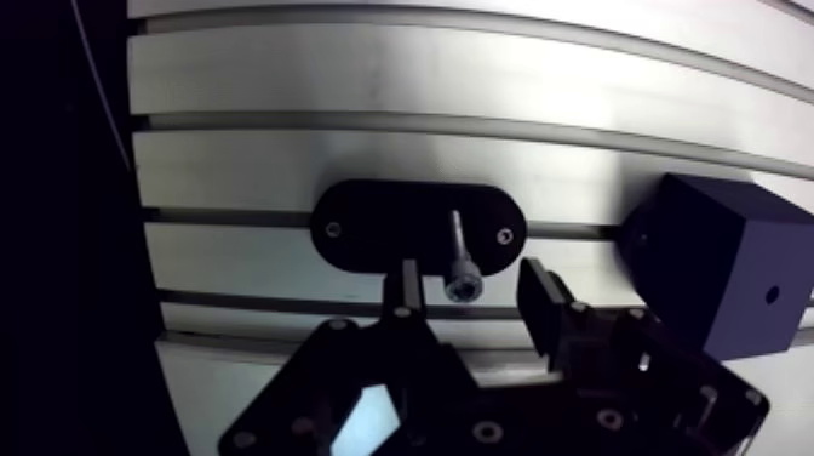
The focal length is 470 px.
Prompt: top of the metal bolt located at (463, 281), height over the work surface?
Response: 60 mm

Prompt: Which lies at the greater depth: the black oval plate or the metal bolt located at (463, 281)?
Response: The black oval plate

